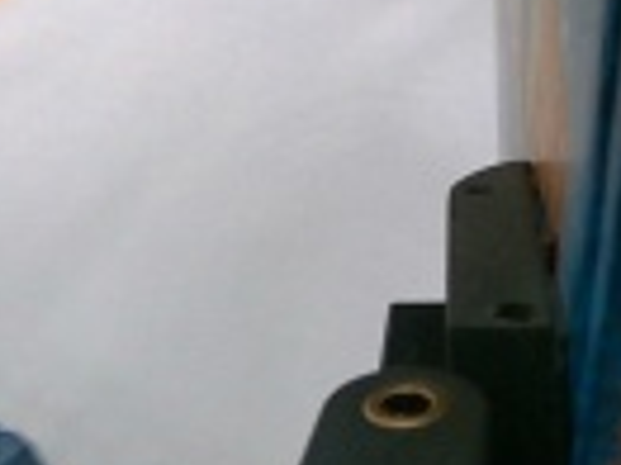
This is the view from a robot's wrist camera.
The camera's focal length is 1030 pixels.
Looking at this photo, what's the depth of the spot at (519, 196)?
=> 0.108 m
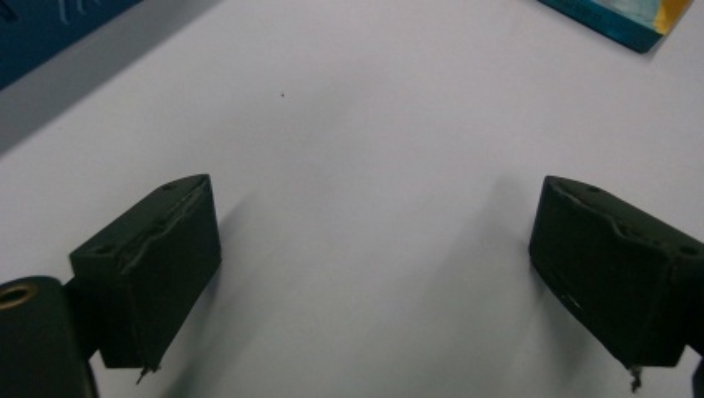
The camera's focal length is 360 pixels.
Looking at this photo, what's the depth of the spot at (565, 171)?
=> 0.120 m
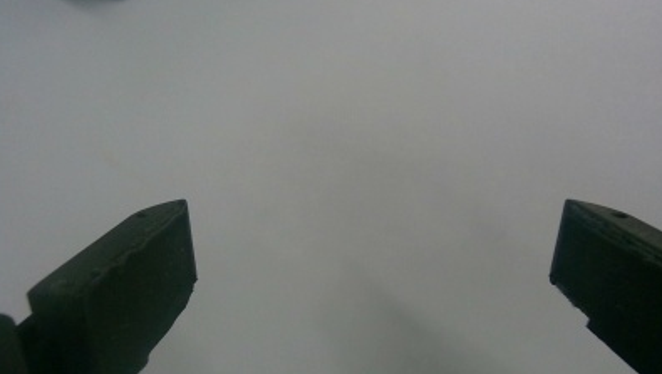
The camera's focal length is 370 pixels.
Looking at this photo, what's the depth of the spot at (527, 255)?
=> 0.153 m
